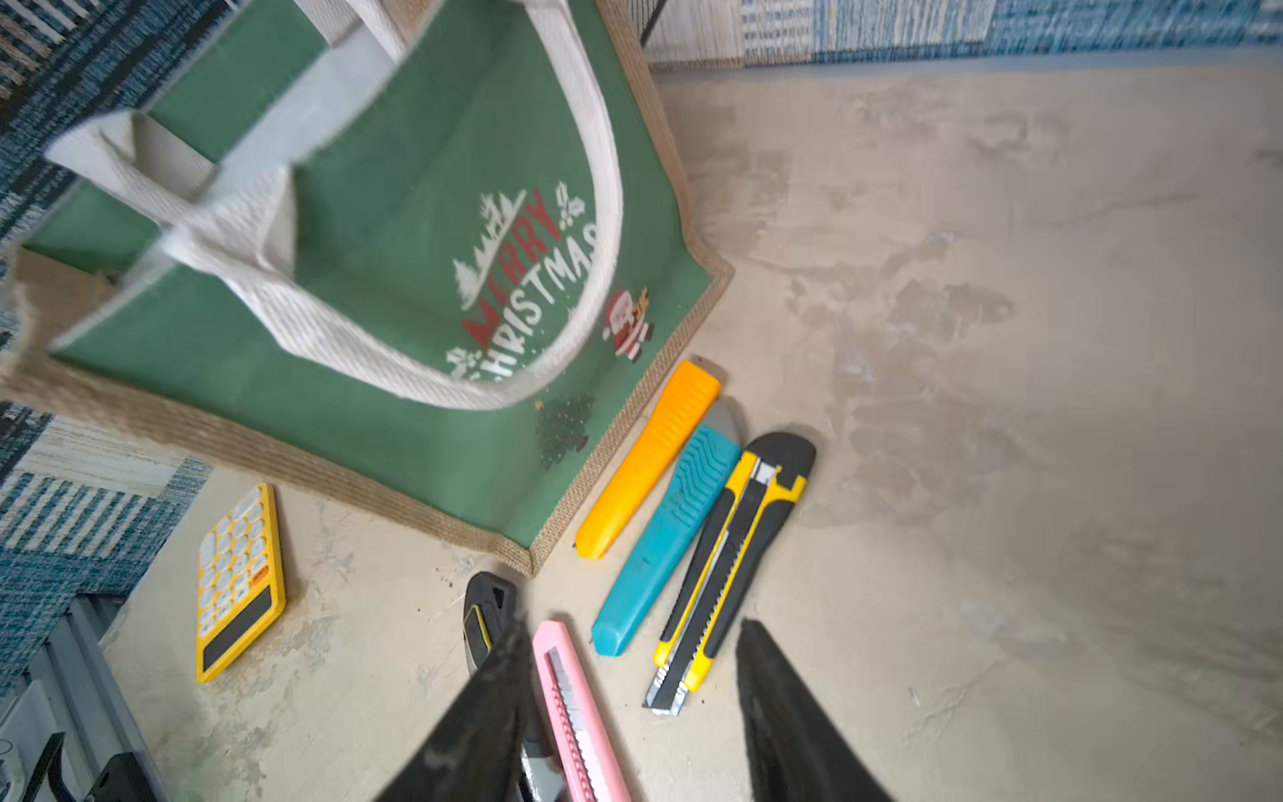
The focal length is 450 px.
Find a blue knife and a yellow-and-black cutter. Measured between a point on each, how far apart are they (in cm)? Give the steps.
Blue knife: at (710, 455), depth: about 28.1 cm
Yellow-and-black cutter: at (759, 496), depth: about 25.9 cm
Gap across the image: about 3.1 cm
Depth gap = 28.1 - 25.9 = 2.2 cm
Total distance = sqrt(gap across the image^2 + depth gap^2) = sqrt(3.1^2 + 2.2^2) = 3.8 cm
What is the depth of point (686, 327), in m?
0.337
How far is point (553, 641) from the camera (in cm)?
28.3
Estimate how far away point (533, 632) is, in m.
0.298
